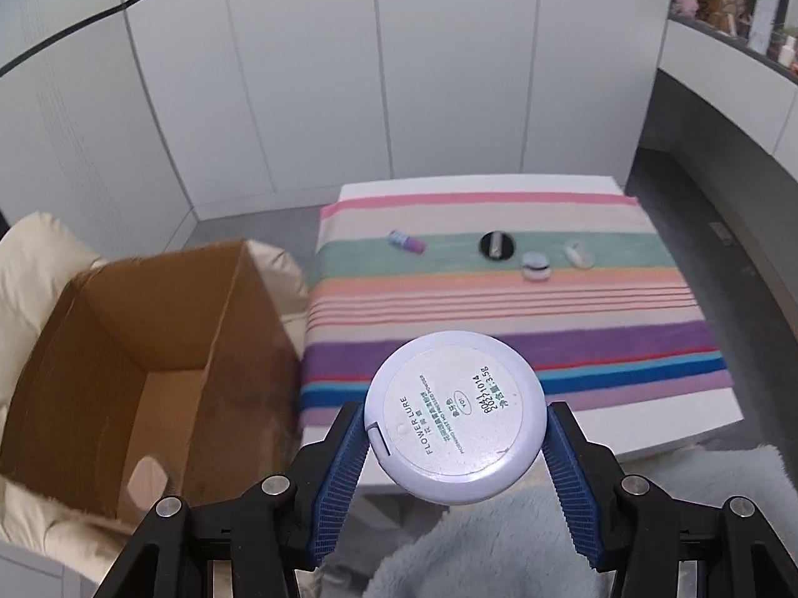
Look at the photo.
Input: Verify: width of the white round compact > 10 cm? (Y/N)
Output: N
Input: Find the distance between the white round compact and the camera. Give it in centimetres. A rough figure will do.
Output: 11
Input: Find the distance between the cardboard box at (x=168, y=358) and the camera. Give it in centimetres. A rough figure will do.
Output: 44
